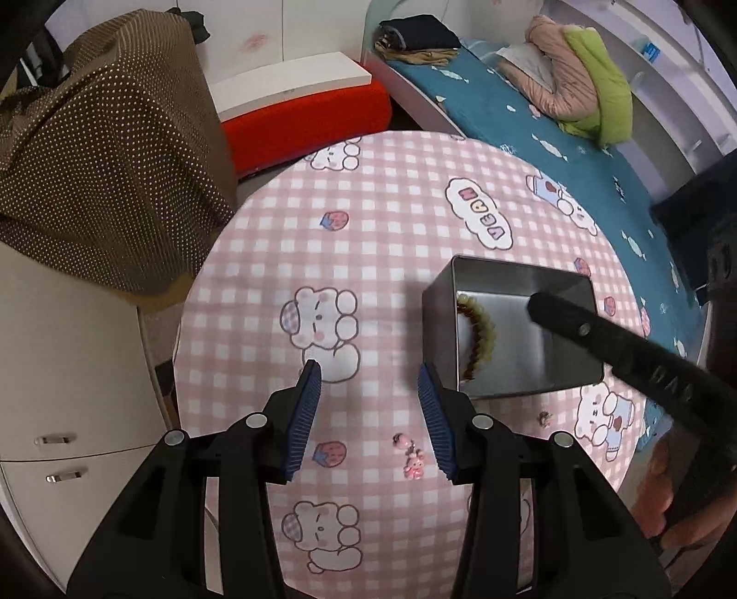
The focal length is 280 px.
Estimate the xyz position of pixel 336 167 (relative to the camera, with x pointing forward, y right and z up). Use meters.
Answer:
(0.275, -0.035, 0.135)

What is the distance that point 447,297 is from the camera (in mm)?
180

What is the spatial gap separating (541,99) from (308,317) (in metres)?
1.345

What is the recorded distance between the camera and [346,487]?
0.182 m

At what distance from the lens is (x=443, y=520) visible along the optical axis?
0.178 m

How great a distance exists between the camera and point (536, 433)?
21.0 cm

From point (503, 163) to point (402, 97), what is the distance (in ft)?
2.863

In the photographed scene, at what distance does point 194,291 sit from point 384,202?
0.648ft

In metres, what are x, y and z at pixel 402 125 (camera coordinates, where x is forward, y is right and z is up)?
(1.088, 0.149, 0.757)

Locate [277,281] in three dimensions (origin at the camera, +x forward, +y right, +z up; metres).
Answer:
(0.229, -0.077, 0.013)

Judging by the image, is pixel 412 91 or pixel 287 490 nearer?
pixel 287 490

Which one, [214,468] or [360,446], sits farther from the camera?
[360,446]

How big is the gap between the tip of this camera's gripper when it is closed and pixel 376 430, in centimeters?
9.7

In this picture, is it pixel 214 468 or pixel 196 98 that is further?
pixel 196 98

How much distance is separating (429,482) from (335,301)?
0.556 ft

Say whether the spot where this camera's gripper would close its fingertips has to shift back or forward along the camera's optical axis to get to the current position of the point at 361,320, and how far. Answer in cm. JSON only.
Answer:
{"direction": "forward", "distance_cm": 9.7}

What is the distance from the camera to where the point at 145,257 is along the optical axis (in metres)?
0.525

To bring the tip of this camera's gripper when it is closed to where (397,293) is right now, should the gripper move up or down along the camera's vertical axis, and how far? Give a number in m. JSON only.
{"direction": "up", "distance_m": 0.038}

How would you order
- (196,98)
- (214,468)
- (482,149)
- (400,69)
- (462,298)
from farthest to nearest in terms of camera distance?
(400,69), (196,98), (482,149), (462,298), (214,468)

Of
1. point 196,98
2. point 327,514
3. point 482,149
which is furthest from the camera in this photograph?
point 196,98

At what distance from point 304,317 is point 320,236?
0.248 feet

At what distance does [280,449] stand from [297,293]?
0.548 feet

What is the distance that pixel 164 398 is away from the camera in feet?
2.437

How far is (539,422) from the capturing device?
0.214 meters

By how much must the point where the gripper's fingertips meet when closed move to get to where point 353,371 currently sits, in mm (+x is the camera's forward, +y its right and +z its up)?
(83, -11, -23)

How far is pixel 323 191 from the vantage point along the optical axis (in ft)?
0.862

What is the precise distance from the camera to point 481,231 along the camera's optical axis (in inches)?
10.66
